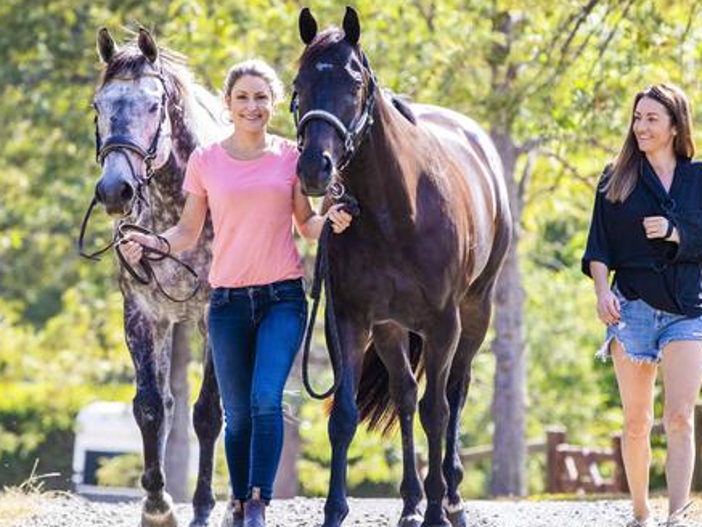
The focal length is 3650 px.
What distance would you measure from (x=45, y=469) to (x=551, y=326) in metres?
7.54

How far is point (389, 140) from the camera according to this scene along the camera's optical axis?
646 inches

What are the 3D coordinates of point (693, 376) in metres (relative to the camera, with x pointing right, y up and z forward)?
(1.45, -0.48, 15.49)

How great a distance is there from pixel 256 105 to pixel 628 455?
257cm

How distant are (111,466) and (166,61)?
79.5ft

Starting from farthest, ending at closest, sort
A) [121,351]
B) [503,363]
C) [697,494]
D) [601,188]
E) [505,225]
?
[121,351] → [503,363] → [697,494] → [505,225] → [601,188]

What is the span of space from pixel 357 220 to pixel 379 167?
28 cm

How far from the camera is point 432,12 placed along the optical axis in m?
33.9

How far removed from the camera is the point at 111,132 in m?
16.6

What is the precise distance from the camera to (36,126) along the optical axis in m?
39.7

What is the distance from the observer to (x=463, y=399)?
19.9 metres

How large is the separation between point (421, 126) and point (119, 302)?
961 inches

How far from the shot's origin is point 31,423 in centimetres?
4642

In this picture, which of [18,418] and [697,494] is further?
[18,418]

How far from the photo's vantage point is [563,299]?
49.3m

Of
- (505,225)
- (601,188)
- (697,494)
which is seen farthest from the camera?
(697,494)

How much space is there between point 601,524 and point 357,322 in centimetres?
373

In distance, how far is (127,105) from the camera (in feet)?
55.2

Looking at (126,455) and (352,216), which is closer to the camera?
(352,216)

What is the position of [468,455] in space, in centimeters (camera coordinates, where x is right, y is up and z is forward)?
(132, -217, 4119)

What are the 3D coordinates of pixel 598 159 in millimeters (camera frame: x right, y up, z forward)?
(2360, 989, 34827)

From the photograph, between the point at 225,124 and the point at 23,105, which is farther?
the point at 23,105

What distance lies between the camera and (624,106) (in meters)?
31.1
